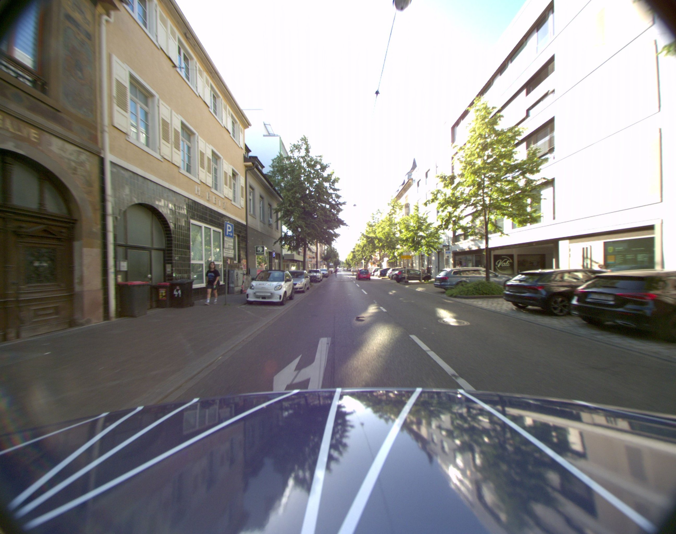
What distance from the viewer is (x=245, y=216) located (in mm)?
16426

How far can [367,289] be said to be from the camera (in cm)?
1847

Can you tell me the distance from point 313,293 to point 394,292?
555cm

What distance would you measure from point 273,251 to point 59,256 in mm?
17280

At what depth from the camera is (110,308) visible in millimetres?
6529

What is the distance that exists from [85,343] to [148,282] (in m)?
3.59

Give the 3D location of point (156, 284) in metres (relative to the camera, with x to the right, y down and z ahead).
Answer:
(-6.81, 0.57, 8.84)

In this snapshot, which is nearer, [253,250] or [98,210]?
[98,210]

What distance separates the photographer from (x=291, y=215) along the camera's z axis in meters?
19.0

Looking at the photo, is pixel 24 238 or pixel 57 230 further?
pixel 57 230

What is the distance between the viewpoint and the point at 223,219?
13206 millimetres

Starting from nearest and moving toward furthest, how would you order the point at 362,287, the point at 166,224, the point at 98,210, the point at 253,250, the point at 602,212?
the point at 98,210, the point at 166,224, the point at 602,212, the point at 253,250, the point at 362,287

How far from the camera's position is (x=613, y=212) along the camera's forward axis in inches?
425

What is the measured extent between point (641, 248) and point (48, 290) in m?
43.4

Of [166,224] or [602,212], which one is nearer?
[166,224]

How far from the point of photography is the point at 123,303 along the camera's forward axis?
6.91 meters

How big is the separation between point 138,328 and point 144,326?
0.69 ft

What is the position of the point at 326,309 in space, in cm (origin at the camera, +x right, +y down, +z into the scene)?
(-54, 164, 981)

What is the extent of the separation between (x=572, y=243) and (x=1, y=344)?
839 inches

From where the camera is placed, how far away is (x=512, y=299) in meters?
7.88

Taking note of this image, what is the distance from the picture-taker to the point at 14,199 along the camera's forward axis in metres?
4.92

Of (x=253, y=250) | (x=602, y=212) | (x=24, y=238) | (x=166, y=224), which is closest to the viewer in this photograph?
(x=24, y=238)

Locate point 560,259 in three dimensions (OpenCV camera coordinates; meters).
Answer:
(13.61, -0.66, 14.64)
